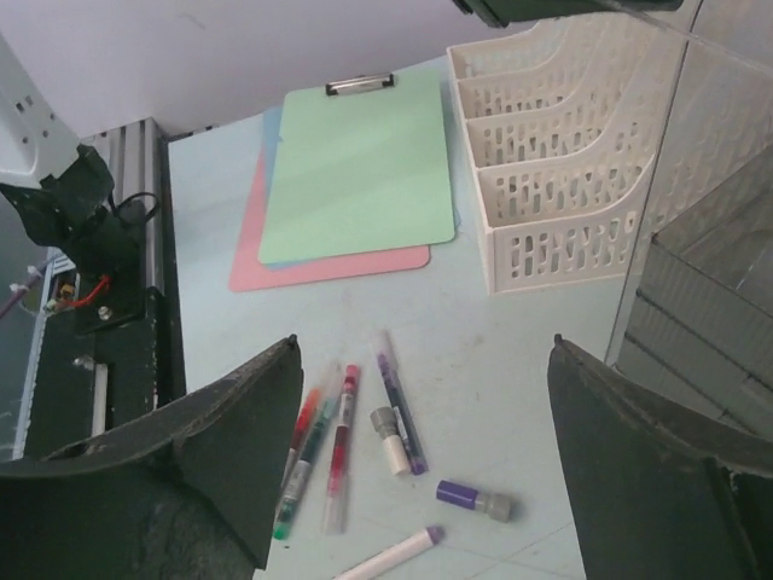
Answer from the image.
- the purple-capped marker near (476,500) left/right from fingers: Right 3.5 cm
